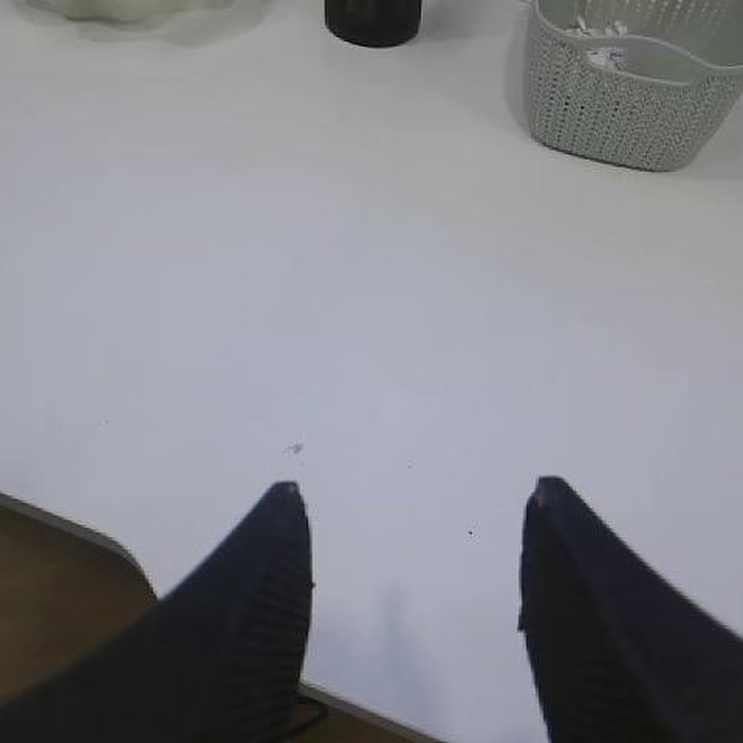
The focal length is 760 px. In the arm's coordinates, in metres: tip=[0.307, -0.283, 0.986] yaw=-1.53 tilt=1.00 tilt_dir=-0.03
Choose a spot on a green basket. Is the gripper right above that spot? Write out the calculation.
Green basket: at (643, 79)
Spot straight below the gripper: (350, 702)
Gap right in the picture: about 0.171 m
Gap up in the picture: about 0.347 m
Picture right, in the arm's axes = (cos(yaw), sin(yaw)) = (cos(-1.53), sin(-1.53)) = (0.041, -0.999)
Picture up, in the arm's axes = (-sin(yaw), cos(yaw)) = (0.999, 0.041)
Move = gap right * picture right + gap up * picture up = 0.171 * (0.041, -0.999) + 0.347 * (0.999, 0.041) = (0.354, -0.157) m
New position = tip + move = (0.307, -0.283) + (0.354, -0.157) = (0.661, -0.440) m
Distance to move = sqrt(0.354^2 + (-0.157)^2) = 0.387 m
Lined up (within 0.02 m)? 0.387 >= 0.02, so no
